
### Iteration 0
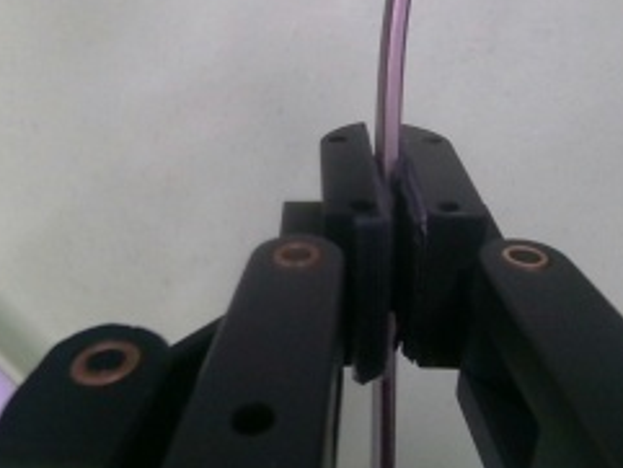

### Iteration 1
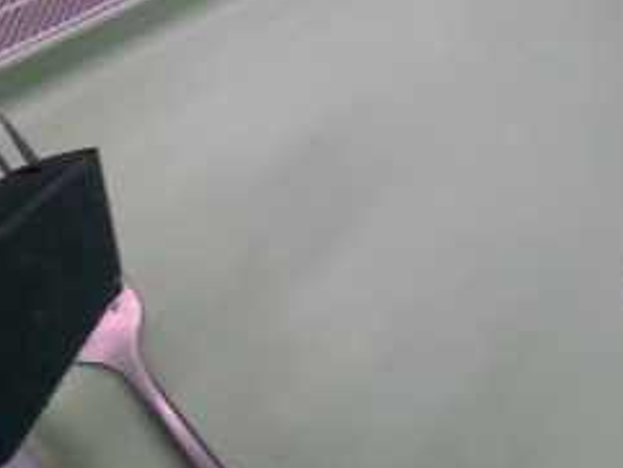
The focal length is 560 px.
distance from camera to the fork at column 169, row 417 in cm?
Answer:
roughly 14.2 cm
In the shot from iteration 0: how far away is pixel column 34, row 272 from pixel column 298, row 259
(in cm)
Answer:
roughly 9.4 cm
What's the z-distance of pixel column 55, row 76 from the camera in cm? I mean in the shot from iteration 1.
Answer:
roughly 16.2 cm
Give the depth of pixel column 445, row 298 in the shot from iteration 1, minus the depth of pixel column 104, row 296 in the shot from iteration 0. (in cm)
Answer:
2.6 cm
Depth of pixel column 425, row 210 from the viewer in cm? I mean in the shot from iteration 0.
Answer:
roughly 8.3 cm
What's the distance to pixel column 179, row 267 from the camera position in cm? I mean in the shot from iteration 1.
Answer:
roughly 15.6 cm
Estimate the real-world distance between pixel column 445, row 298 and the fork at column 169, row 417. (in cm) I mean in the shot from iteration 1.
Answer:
roughly 8.7 cm
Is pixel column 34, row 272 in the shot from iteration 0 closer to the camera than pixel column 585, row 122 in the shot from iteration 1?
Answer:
yes
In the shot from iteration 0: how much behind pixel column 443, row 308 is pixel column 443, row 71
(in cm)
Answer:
roughly 7.6 cm
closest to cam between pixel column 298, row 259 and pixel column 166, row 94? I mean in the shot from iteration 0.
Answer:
pixel column 298, row 259
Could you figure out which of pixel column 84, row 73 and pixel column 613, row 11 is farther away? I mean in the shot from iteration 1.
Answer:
pixel column 613, row 11
